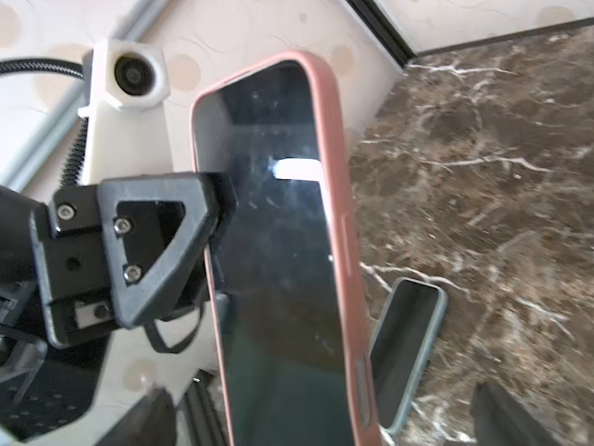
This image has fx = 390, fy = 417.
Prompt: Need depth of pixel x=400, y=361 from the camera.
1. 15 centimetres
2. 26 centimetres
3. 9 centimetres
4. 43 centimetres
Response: 4

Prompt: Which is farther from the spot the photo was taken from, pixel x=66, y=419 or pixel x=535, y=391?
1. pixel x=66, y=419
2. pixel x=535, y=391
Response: 2

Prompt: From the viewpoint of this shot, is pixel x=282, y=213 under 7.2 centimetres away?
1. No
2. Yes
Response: 1

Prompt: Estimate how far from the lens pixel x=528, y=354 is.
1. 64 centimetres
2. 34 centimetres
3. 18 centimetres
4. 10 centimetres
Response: 2

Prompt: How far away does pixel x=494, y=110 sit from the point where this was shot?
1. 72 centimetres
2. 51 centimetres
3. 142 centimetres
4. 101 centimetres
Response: 2

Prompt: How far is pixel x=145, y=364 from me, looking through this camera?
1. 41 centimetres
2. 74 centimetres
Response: 2

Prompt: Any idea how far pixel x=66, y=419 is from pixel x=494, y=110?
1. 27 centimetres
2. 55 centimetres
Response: 2

